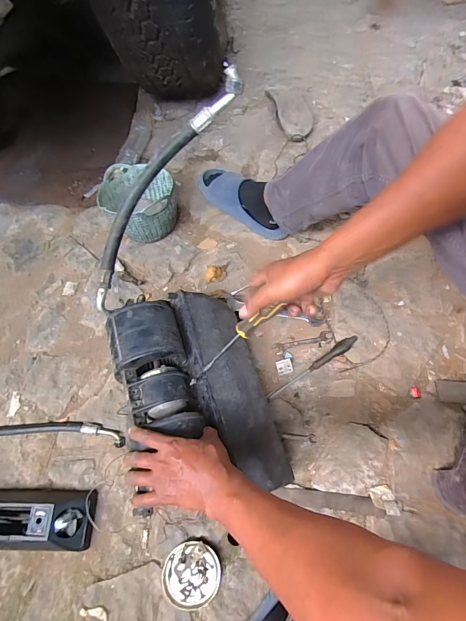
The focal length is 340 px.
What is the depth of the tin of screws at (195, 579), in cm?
63.2
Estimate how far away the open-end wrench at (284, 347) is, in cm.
82.1
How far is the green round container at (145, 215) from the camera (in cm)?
90.9
